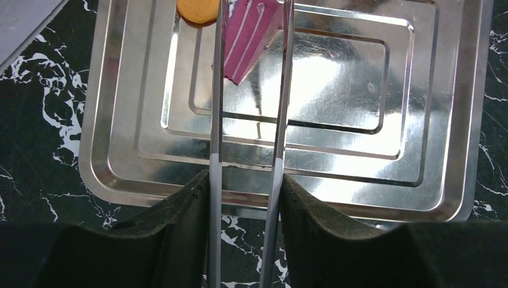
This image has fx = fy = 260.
(1) Compute the distance along the gripper's forward axis from the finger tips to the pink cake at pixel (x=256, y=18). Answer in cm.
Solution: 14.5 centimeters.
(2) In a straight line, how far is the silver tray at pixel (x=390, y=55) from the fingertips? Answer in cm.
Solution: 19.2 centimeters.
(3) How far should you strafe to line up with the pink cake at pixel (x=256, y=18)? Answer in cm.
Solution: Right by 0.9 centimeters.
